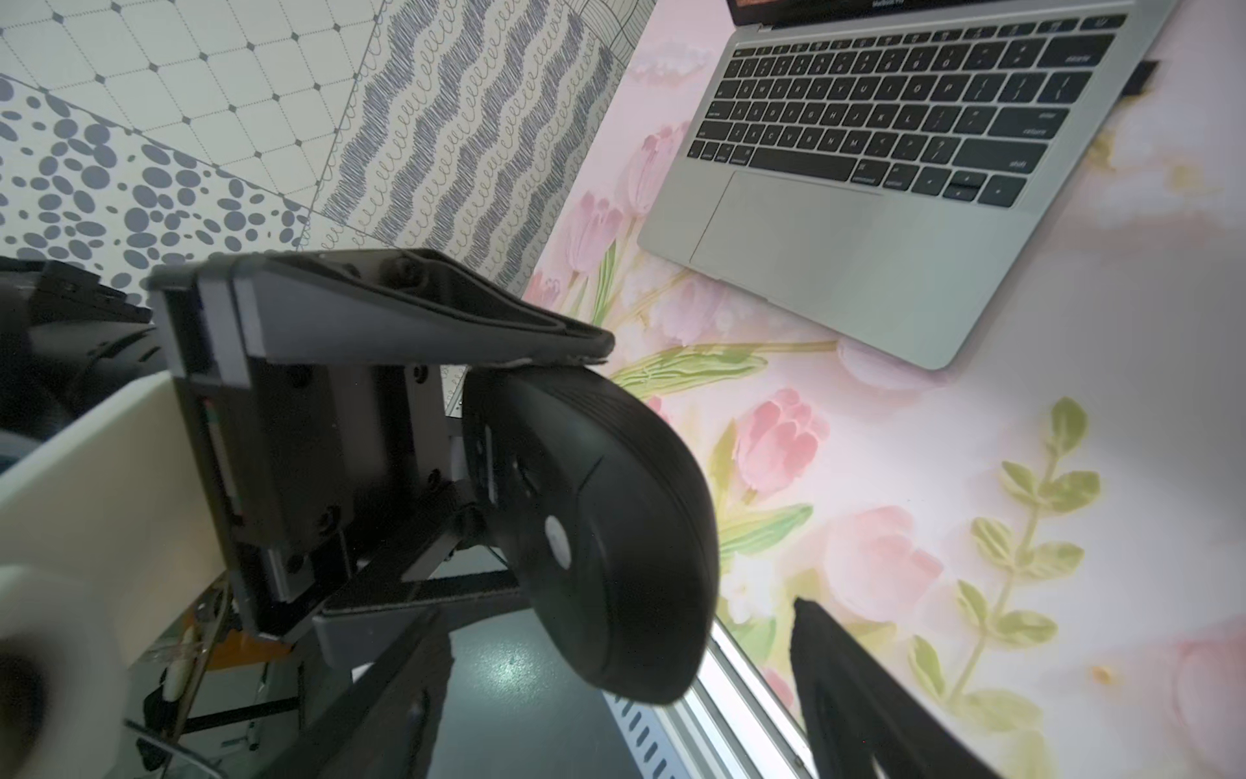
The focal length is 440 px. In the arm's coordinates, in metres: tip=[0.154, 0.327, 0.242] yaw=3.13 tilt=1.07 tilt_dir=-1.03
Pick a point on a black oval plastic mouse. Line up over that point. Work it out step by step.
Black oval plastic mouse: at (608, 540)
Where the gripper would land: (897, 593)
Offset right in the picture ≈ 0.015 m (measured in the arm's xy plane; from this camera angle, the point appears left of the landing spot)
Offset up in the picture ≈ 0.016 m
Picture right, in the arm's axes = (cos(yaw), sin(yaw)) = (cos(3.13), sin(3.13)) = (-1.000, 0.012)
Picture up, in the arm's axes = (-sin(yaw), cos(yaw)) = (-0.012, -1.000)
Move = offset right × picture right + offset up × picture up = 0.015 × (-1.000, 0.012) + 0.016 × (-0.012, -1.000) = (-0.015, -0.016) m
New position = tip + move = (0.154, 0.327) + (-0.015, -0.016) = (0.139, 0.311) m
Length of the move = √((-0.015)² + (-0.016)²) = 0.022 m
Lined up to begin with (within 0.02 m)? 0.022 ≥ 0.02, so no
